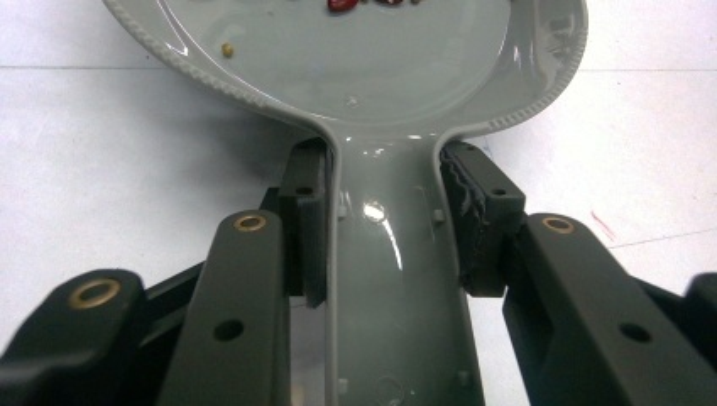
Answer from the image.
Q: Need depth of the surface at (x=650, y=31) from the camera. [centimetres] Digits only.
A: 21.1
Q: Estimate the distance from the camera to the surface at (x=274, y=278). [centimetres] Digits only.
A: 6.1
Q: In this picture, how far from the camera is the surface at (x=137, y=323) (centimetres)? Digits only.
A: 5.7
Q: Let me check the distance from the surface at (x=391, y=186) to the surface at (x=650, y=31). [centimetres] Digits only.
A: 22.1
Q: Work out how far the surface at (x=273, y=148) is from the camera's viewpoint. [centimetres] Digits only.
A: 13.1
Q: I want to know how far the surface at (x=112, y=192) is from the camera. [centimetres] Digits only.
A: 11.2
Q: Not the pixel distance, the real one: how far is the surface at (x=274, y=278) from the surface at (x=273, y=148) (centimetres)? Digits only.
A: 7.8
